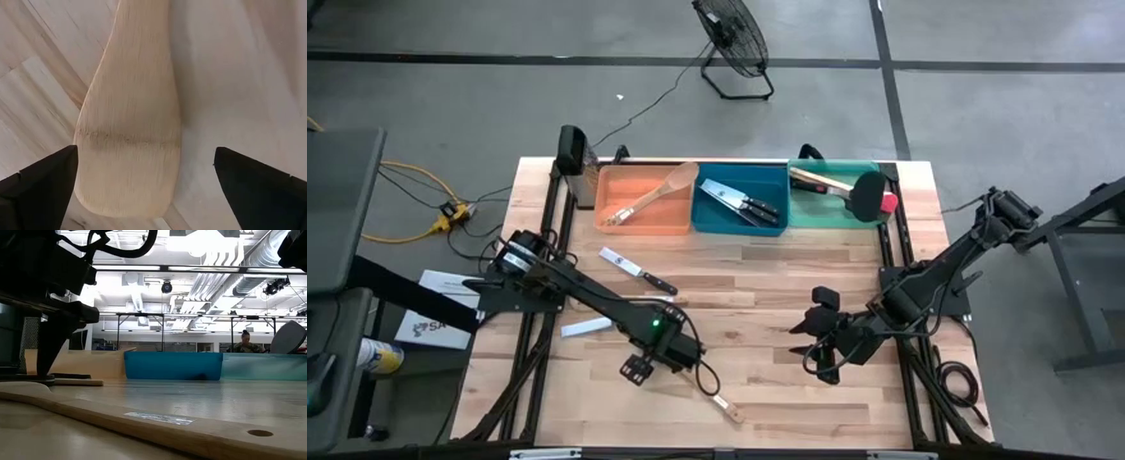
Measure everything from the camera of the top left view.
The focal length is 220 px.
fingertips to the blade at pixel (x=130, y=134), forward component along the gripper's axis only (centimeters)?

Around 1.0 cm

